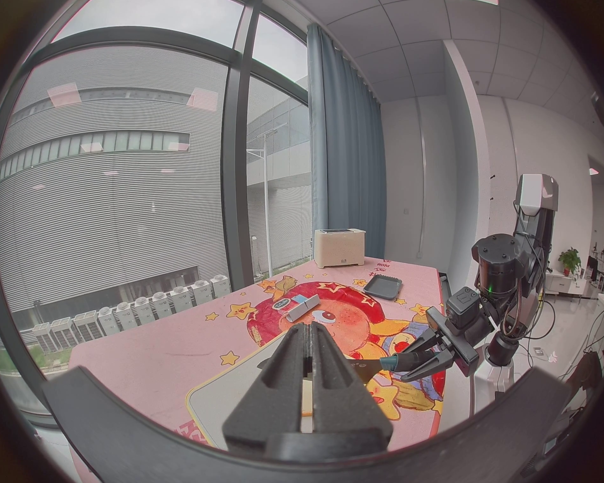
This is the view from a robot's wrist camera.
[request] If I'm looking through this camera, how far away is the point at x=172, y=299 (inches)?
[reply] 27.0 in.
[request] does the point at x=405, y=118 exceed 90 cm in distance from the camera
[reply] Yes.
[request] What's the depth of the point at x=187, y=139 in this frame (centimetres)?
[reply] 64.5 cm.
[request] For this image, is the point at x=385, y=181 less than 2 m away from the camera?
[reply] No.
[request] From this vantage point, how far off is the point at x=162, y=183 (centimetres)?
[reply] 60.6 cm.
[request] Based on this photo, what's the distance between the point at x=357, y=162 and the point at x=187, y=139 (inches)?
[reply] 59.3 in.
